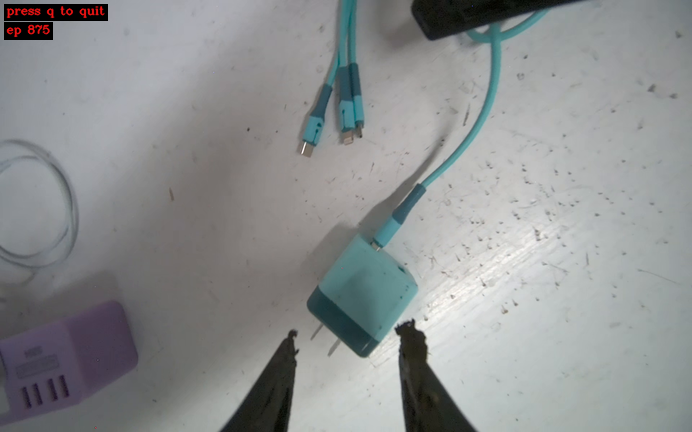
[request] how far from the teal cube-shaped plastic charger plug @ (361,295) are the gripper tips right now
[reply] 3.0 centimetres.
